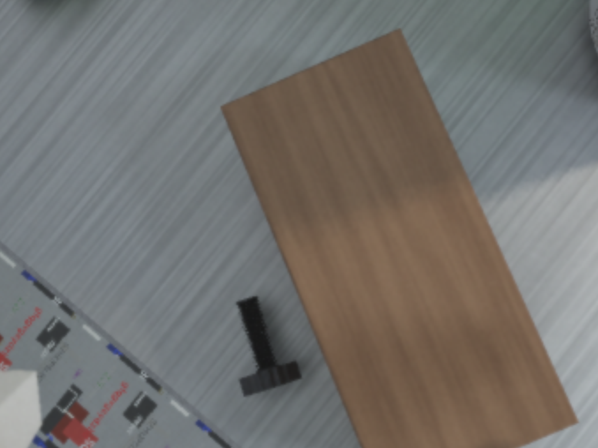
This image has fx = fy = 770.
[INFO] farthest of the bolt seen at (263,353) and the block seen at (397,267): The bolt.
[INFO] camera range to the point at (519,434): 14 centimeters.
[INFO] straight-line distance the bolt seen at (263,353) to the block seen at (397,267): 5 centimeters.
